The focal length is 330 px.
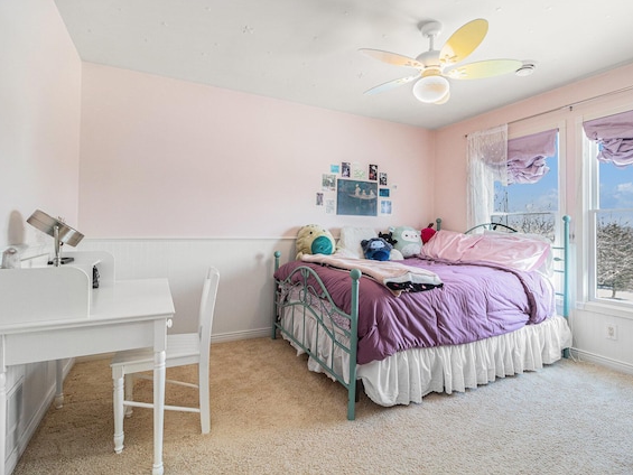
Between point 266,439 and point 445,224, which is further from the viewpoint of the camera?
point 445,224

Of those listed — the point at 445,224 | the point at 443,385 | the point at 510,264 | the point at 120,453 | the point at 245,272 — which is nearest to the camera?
the point at 120,453

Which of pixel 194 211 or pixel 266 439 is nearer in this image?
pixel 266 439

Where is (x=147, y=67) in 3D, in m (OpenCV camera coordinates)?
(-1.39, -1.40, 2.77)

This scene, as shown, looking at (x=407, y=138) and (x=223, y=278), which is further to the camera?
(x=407, y=138)

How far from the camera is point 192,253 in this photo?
119 inches

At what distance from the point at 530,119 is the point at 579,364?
2257mm

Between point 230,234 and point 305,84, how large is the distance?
155 centimetres

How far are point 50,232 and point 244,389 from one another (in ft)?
4.72

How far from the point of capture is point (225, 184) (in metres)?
3.14

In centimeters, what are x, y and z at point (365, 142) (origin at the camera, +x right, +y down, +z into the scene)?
(58, -110, 380)

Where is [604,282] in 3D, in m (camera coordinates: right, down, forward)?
(2.42, 0.38, 2.69)

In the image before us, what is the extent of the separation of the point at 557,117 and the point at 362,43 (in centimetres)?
199

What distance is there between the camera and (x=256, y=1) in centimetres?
193

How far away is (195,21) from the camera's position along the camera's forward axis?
7.04 ft

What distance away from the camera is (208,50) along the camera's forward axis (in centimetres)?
249

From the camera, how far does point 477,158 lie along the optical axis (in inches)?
143

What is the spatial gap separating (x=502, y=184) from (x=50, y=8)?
12.7ft

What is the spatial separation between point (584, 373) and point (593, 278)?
0.80m

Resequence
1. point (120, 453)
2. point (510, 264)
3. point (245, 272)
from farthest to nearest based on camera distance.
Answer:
point (245, 272), point (510, 264), point (120, 453)

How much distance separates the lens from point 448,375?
6.83 ft

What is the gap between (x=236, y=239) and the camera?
319cm

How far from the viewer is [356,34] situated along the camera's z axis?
2.21 meters
